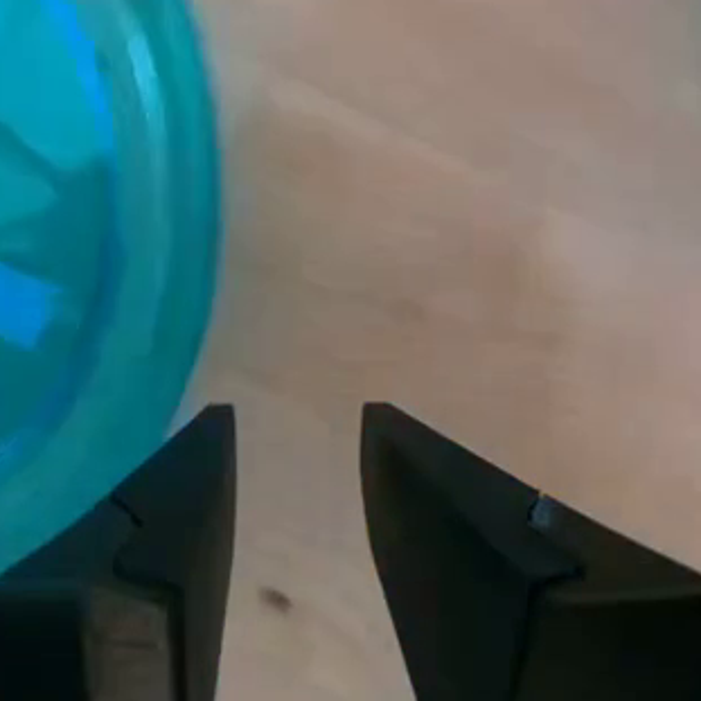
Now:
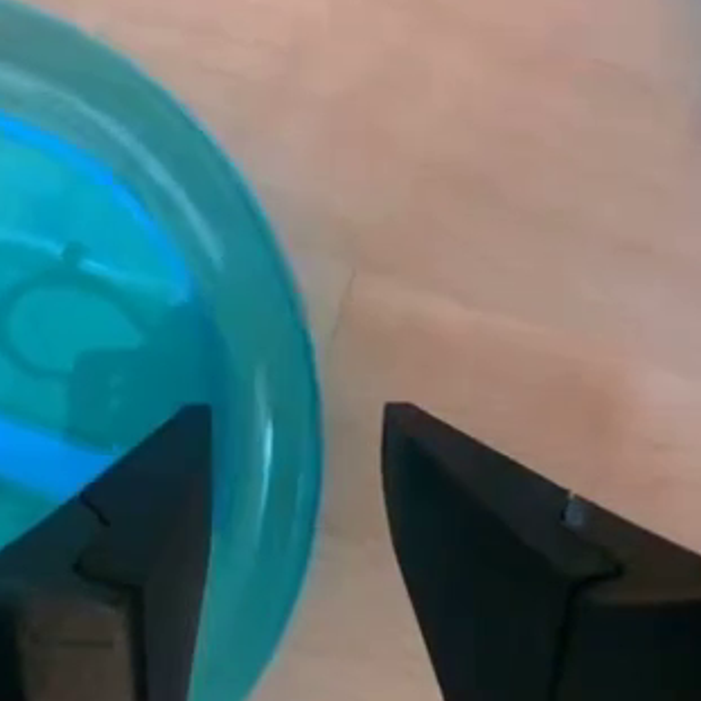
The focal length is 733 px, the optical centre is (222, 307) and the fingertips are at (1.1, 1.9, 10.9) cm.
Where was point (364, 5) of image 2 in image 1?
out of view
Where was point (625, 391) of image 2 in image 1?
[535, 243]
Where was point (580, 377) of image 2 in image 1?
[494, 225]
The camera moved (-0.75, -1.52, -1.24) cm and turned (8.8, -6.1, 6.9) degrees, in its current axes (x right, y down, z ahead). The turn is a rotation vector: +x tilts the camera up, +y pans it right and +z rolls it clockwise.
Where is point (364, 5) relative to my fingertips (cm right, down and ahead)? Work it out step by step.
In image 1: out of view, so can't triangulate
Depth by eye ≈ 13.2 cm
Right of the camera = (x - centre x) * depth / focal length = (364 - 222) * 13.2 / 733 = 2.6 cm
Down from the camera = (y - centre y) * depth / focal length = (5 - 307) * 13.2 / 733 = -5.4 cm
From the fingertips = (right, down, depth) - fingertips = (2.6, -5.4, 13.2) - (1.1, 1.9, 10.9) = (1.5, -7.3, 2.3) cm
Between the fingers? no
